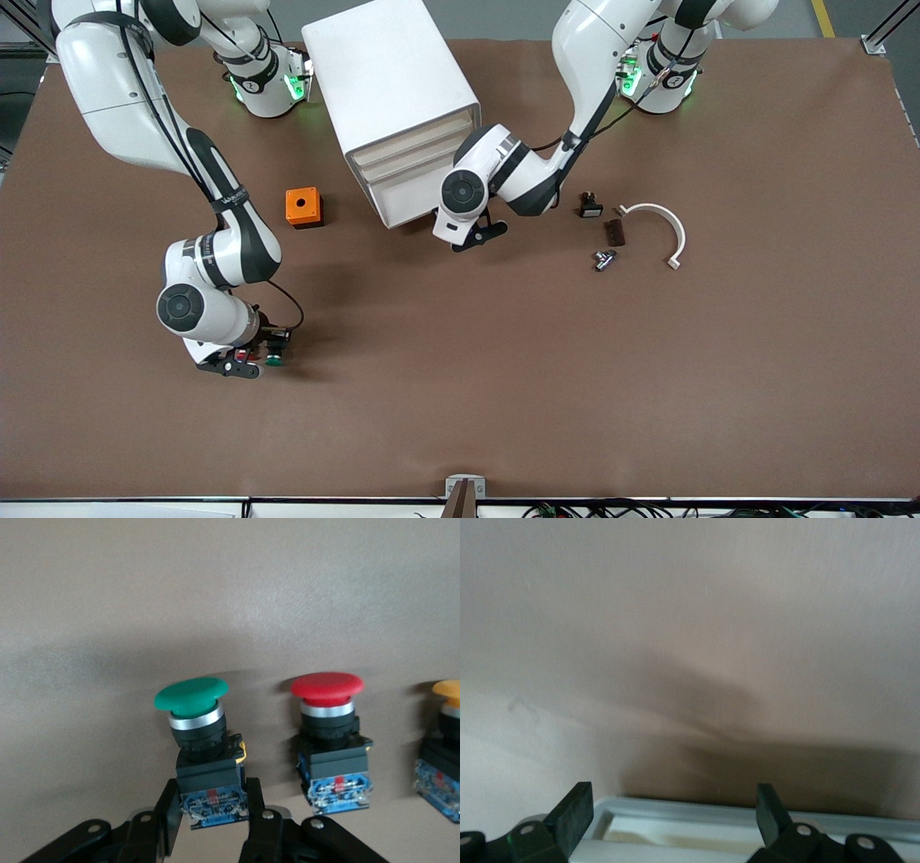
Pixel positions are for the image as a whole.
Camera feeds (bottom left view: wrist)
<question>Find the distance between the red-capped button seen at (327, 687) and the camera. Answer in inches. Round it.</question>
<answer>Around 6 inches.</answer>
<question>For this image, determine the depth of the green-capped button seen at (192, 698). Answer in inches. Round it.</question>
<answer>It's roughly 6 inches from the lens.</answer>
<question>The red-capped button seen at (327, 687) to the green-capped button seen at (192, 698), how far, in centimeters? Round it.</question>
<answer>About 7 centimeters.</answer>
